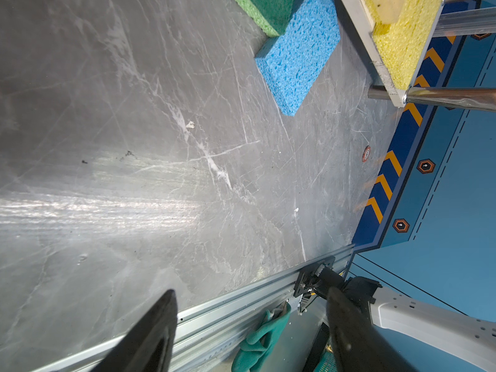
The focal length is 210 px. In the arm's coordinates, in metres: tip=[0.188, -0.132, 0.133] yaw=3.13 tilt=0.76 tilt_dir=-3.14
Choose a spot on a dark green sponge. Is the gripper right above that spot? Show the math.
Dark green sponge: at (269, 12)
Where the gripper would land: (146, 196)
Error right in the picture ≈ 0.120 m
Error up in the picture ≈ 0.129 m
Picture right, in the arm's axes = (cos(yaw), sin(yaw)) = (cos(3.13), sin(3.13)) = (-1.000, 0.012)
Picture up, in the arm's axes = (-sin(yaw), cos(yaw)) = (-0.012, -1.000)
Move = error right * picture right + error up * picture up = 0.120 * (-1.000, 0.012) + 0.129 * (-0.012, -1.000) = (-0.122, -0.128) m
New position = tip + move = (0.188, -0.132) + (-0.122, -0.128) = (0.066, -0.260) m
Distance to move = sqrt((-0.122)^2 + (-0.128)^2) = 0.177 m
Lined up (within 0.02 m)? 0.177 >= 0.02, so no
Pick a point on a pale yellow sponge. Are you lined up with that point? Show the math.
Pale yellow sponge: at (400, 38)
Where the gripper would land: (146, 196)
Error right in the picture ≈ 0.281 m
Error up in the picture ≈ 0.121 m
Picture right, in the arm's axes = (cos(yaw), sin(yaw)) = (cos(3.13), sin(3.13)) = (-1.000, 0.012)
Picture up, in the arm's axes = (-sin(yaw), cos(yaw)) = (-0.012, -1.000)
Move = error right * picture right + error up * picture up = 0.281 * (-1.000, 0.012) + 0.121 * (-0.012, -1.000) = (-0.282, -0.118) m
New position = tip + move = (0.188, -0.132) + (-0.282, -0.118) = (-0.094, -0.250) m
Distance to move = sqrt((-0.282)^2 + (-0.118)^2) = 0.306 m
Lined up (within 0.02 m)? 0.306 >= 0.02, so no
